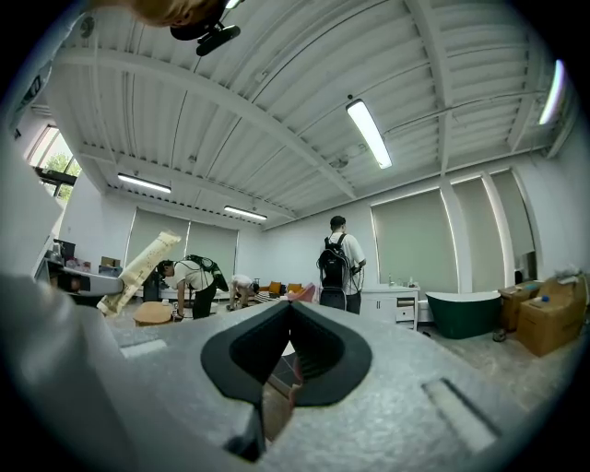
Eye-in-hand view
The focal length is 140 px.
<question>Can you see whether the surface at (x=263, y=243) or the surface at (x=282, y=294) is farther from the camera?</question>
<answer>The surface at (x=263, y=243).</answer>
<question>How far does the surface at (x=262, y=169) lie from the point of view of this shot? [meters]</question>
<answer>Approx. 2.4 meters.</answer>
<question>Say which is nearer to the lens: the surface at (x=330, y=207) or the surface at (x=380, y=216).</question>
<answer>The surface at (x=380, y=216).</answer>
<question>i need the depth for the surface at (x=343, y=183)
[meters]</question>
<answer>Approx. 2.6 meters.</answer>
